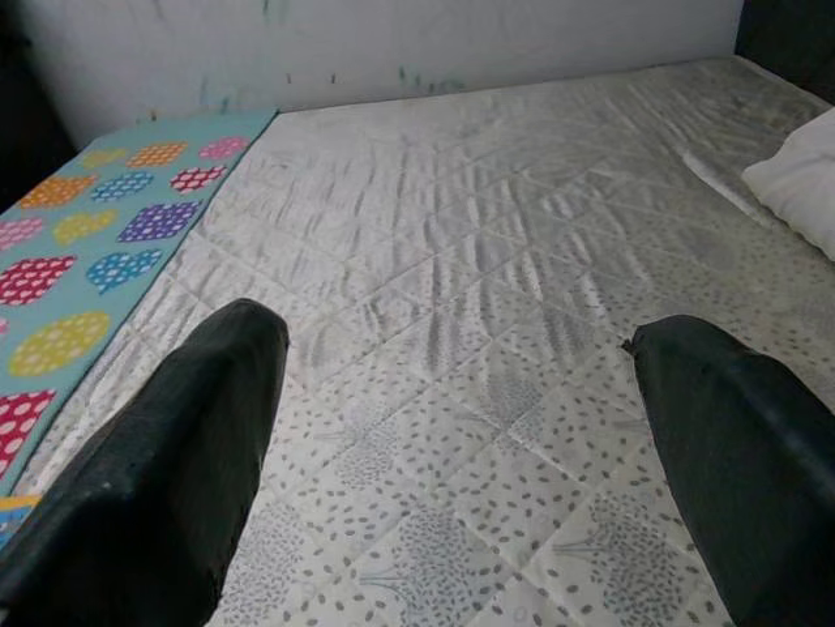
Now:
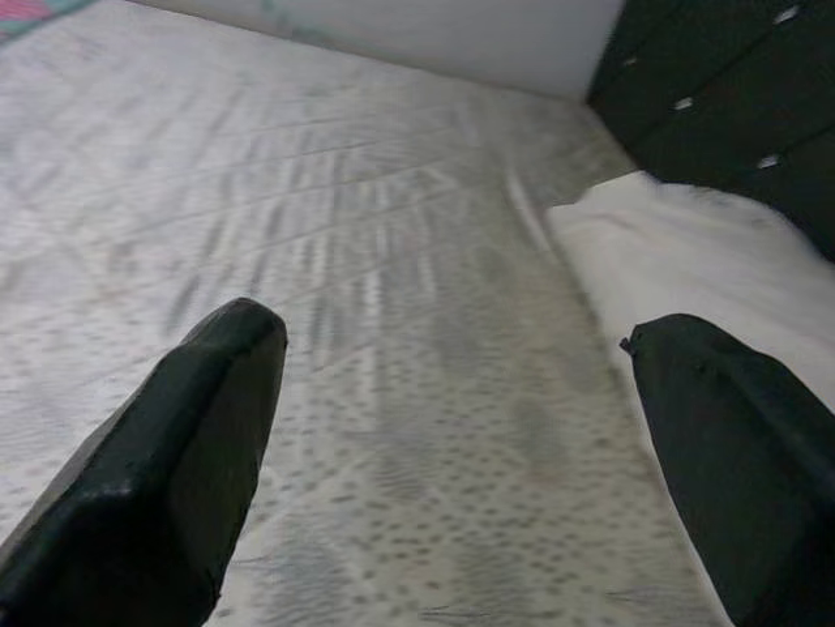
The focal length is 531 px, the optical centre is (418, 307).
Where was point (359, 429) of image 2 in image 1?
[628, 417]
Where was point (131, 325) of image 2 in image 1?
[401, 366]
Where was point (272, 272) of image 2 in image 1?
[495, 298]
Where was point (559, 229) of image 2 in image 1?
[762, 187]
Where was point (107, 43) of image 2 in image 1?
[293, 149]
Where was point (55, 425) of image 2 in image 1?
[378, 454]
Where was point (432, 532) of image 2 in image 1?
hidden
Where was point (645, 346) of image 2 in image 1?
on the gripper
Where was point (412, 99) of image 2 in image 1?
[556, 111]
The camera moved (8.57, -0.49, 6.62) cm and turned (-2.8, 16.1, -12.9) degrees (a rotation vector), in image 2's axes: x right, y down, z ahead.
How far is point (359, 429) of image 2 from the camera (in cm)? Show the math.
Match in image 1: (628, 417)
Lens distortion: small
With the camera's turn undone = (628, 417) rotated by (2.8, -16.1, 12.9) degrees = (445, 409)
Parallax in x = 445 − 359 = 86 px
Pixels from centre = 445 − 418 = 27 px
Depth = (focal length × move right − pixels from centre × move ahead) / parallax = (531 × 8.57 − 27 × 6.62) / 86 = (4550.67 − 178.74) / 86 = 4371.93 / 86 = 50.8 cm
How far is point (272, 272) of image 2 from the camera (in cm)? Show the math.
Match in image 1: (495, 298)
Lens distortion: small
With the camera's turn undone = (495, 298) rotated by (2.8, -16.1, 12.9) degrees = (349, 273)
Parallax in x = 349 − 272 = 77 px
Pixels from centre = 349 − 418 = -69 px
Depth = (focal length × move right − pixels from centre × move ahead) / parallax = (531 × 8.57 − (-69) × 6.62) / 77 = (4550.67 − (-456.78)) / 77 = 5007.45 / 77 = 65.0 cm
